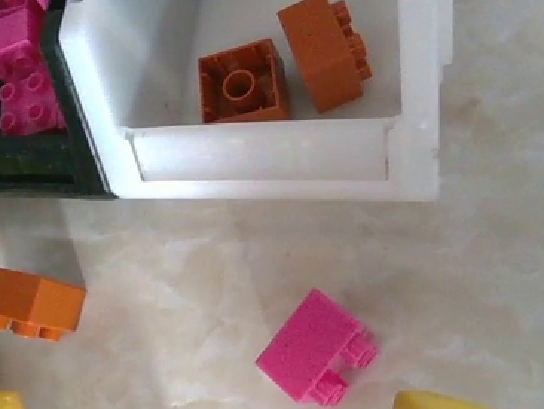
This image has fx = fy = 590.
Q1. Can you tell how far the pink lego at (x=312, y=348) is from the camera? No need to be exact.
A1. 19 cm.

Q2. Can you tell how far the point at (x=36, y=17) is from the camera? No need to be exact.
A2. 28 cm.

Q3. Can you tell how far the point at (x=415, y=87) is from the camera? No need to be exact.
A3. 17 cm.

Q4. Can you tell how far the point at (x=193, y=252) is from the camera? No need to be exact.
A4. 24 cm.

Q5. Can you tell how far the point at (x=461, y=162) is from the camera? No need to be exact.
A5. 22 cm.

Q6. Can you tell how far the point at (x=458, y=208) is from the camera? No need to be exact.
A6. 22 cm.

